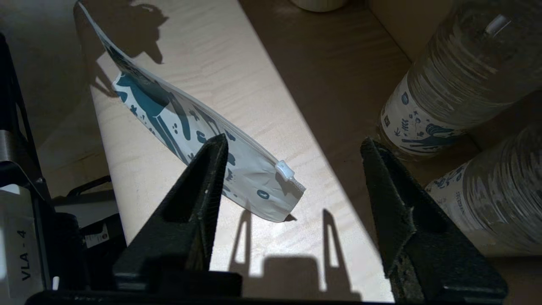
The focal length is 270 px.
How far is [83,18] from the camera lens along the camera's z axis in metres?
0.34

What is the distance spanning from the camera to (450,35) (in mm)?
163

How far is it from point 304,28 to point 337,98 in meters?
0.11

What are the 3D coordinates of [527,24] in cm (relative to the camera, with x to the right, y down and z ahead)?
(12.5, -6.2, 13.3)

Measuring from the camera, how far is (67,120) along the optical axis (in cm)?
114.2

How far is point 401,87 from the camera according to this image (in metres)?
0.22

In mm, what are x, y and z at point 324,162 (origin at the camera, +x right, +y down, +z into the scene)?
(51, 10, 270)

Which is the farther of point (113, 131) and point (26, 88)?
point (26, 88)

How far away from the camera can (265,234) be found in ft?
0.80

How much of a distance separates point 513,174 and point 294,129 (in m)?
0.18

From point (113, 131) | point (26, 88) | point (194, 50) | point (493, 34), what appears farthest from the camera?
point (26, 88)

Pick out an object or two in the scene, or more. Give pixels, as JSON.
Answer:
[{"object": "small white zip slider", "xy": [284, 170]}]

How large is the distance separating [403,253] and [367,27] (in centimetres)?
32.8

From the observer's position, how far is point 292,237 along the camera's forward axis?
0.24 meters

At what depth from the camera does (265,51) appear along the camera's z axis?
1.055ft

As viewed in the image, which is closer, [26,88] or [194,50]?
[194,50]

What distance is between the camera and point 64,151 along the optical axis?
1094mm

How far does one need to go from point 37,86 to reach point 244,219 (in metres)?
1.46
